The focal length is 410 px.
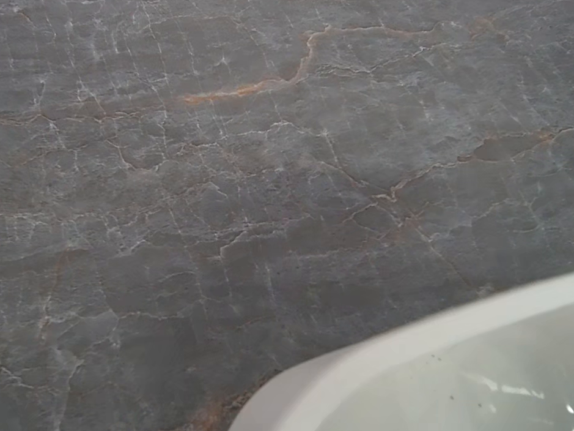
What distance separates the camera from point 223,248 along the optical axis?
211mm

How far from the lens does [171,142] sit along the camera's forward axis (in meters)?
0.231

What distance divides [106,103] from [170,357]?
0.469 ft

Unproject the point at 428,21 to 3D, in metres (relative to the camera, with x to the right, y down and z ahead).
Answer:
(0.100, -0.133, 0.330)

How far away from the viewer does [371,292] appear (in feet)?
0.726

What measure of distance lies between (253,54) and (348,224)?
0.125 metres

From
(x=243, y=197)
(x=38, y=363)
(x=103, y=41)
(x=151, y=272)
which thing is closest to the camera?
(x=38, y=363)

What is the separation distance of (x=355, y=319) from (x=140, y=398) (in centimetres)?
10.9

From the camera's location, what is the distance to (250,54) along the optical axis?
275 mm

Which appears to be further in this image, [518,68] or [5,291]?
[518,68]

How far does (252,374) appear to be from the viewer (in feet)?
0.616

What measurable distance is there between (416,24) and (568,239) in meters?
0.169

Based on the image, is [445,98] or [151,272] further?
[445,98]

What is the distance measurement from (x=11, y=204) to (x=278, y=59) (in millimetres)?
183

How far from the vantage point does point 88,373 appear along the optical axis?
16.9 cm

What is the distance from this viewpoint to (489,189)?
27.1 cm

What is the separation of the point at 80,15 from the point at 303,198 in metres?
0.183

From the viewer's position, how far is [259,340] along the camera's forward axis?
7.70 inches

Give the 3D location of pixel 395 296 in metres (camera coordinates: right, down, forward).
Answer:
(0.054, 0.040, 0.224)

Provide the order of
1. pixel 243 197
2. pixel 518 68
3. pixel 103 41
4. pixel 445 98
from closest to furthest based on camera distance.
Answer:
pixel 243 197 → pixel 103 41 → pixel 445 98 → pixel 518 68

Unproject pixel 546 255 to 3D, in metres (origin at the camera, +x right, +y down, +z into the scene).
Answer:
(0.144, 0.022, 0.260)

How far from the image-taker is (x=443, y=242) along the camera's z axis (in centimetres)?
24.6

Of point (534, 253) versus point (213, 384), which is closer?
point (213, 384)
